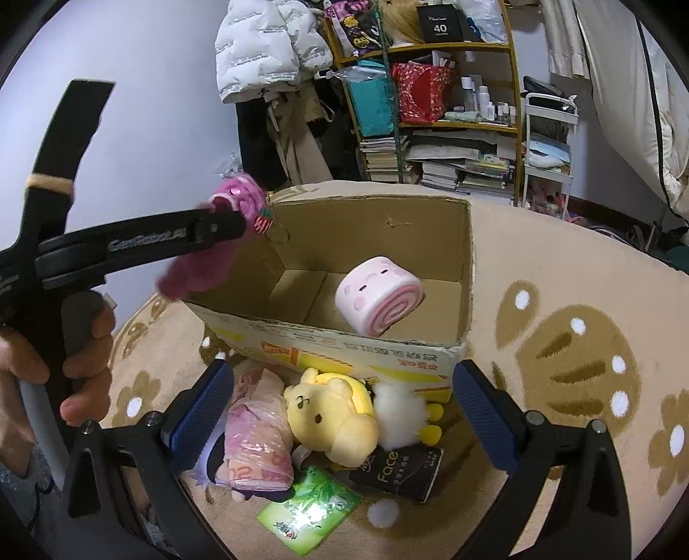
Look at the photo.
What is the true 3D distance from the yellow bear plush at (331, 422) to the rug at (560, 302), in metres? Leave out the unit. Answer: 0.273
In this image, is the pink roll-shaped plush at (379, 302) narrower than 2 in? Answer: Nope
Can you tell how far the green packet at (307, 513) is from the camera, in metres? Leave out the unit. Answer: 0.144
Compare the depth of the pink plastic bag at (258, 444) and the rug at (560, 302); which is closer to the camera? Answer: pink plastic bag
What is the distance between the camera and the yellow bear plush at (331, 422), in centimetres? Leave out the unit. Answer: 15.9
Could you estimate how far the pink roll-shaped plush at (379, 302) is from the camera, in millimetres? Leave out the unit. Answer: 232
